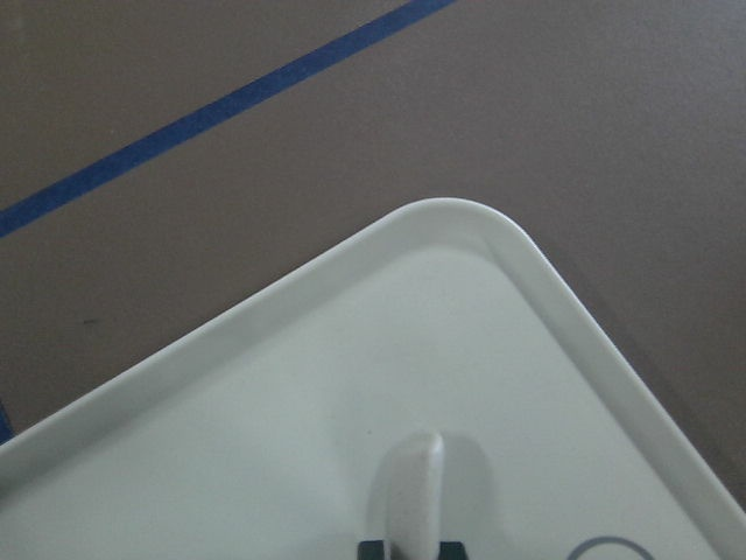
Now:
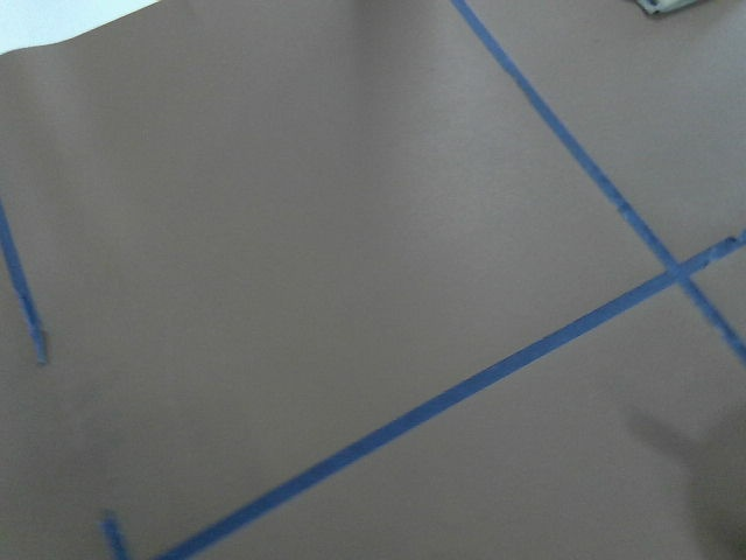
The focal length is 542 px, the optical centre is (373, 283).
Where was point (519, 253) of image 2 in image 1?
out of view
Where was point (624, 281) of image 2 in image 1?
out of view
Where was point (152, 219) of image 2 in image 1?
out of view
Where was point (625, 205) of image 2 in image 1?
out of view
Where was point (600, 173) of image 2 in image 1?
out of view
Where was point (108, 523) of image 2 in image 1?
out of view
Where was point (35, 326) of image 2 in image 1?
out of view
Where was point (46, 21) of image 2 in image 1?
out of view
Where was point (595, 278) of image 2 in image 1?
out of view
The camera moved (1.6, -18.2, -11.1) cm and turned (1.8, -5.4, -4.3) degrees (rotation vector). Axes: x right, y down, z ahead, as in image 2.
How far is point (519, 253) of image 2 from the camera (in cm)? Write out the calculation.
Match in image 1: out of view, so can't triangulate
Estimated depth ~ 37.0 cm
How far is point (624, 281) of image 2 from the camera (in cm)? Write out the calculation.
Match in image 1: out of view, so can't triangulate
Estimated depth ~ 35.9 cm
